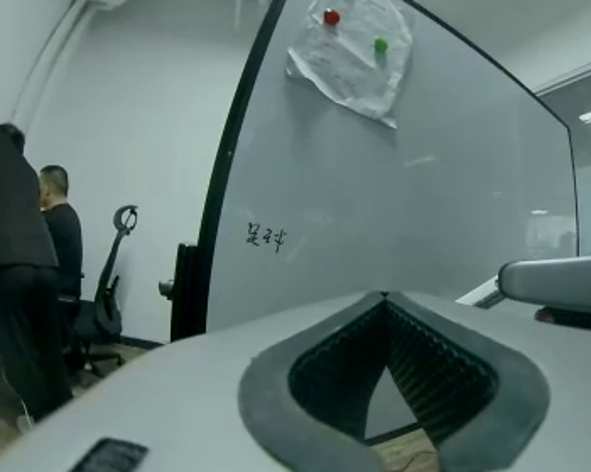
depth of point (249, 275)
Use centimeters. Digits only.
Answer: 33.5
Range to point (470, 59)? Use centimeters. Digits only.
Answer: 41.6
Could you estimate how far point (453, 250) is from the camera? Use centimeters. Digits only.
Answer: 41.9
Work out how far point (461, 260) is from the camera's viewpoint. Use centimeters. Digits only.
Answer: 42.6
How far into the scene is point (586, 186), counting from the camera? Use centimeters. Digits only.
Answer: 97.1
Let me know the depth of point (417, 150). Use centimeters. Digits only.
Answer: 38.7
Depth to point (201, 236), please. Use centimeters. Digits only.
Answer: 31.8
